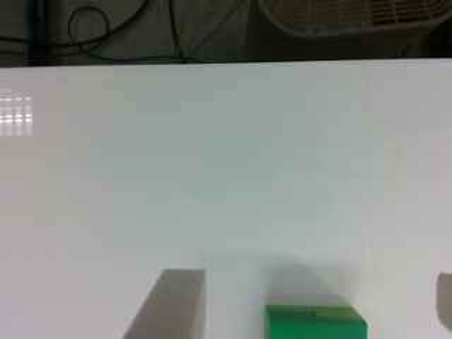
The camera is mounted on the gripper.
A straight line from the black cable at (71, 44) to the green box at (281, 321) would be 1145 mm long.
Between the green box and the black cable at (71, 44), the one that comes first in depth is the green box.
